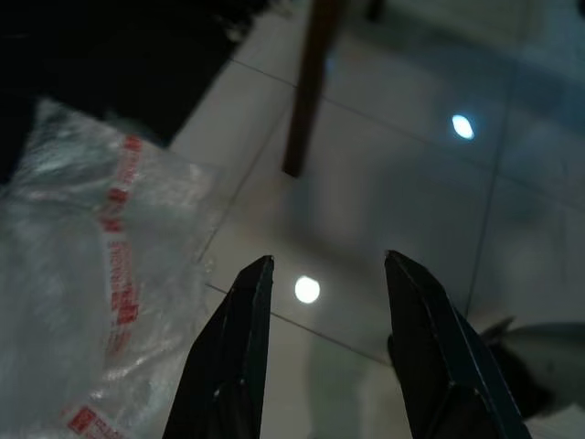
Prompt: Which is nearer to the camera, would you say: the point at x=255, y=95 or the point at x=458, y=337?
Response: The closer one is the point at x=458, y=337.

Prompt: Which is nearer to the camera, would you say: the point at x=425, y=132 or the point at x=129, y=265?
Response: The closer one is the point at x=129, y=265.

Prompt: How far off is the point at x=320, y=159 from whoever took this picture? Round it.
Response: The camera is 0.91 m from the point at x=320, y=159.

Prompt: What's the straight distance from the point at x=425, y=132 over to the point at x=428, y=212? Round it.
Response: Close to 0.23 m.

Prompt: Can you measure the point at x=458, y=337 to the point at x=129, y=265? Round it.
Response: It's about 0.62 m.

Prompt: Depth estimate for the point at x=428, y=212, please. Round it.
Response: It's about 0.89 m away.

